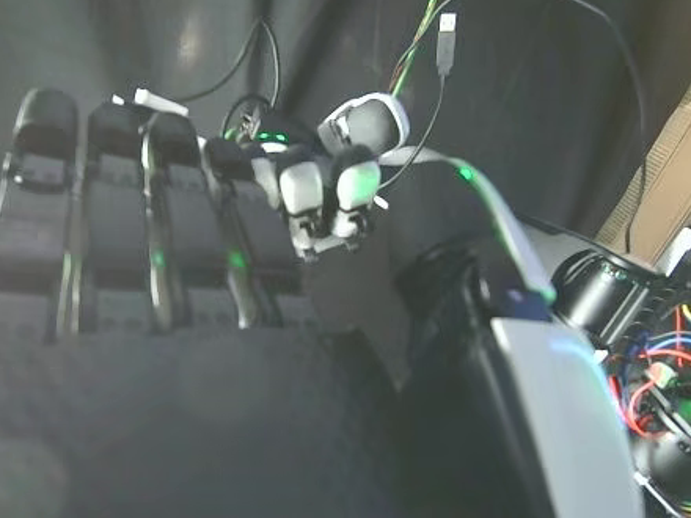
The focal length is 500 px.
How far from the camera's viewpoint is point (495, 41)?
0.856 meters

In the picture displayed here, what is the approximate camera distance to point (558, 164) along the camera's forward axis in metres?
1.043

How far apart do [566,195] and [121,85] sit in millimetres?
888

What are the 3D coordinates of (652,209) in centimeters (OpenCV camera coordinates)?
(64.1, -10.3, 109.8)

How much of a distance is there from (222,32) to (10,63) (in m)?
0.311

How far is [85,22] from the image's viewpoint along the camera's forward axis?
0.677m

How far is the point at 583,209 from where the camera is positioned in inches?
44.71

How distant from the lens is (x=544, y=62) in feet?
2.974

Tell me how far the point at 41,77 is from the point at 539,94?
0.833 metres

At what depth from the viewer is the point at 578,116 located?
0.994m

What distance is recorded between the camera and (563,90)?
951 millimetres

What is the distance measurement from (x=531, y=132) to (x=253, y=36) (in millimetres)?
546

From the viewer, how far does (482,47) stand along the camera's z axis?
0.855m

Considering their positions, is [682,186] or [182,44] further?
[682,186]

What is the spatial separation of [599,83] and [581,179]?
199 millimetres

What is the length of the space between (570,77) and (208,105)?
64.9 cm

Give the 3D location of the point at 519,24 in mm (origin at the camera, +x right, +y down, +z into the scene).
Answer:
(285, -387, 854)

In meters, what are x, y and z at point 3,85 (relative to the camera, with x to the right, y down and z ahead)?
(-0.497, -0.255, 0.674)

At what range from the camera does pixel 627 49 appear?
0.949 m
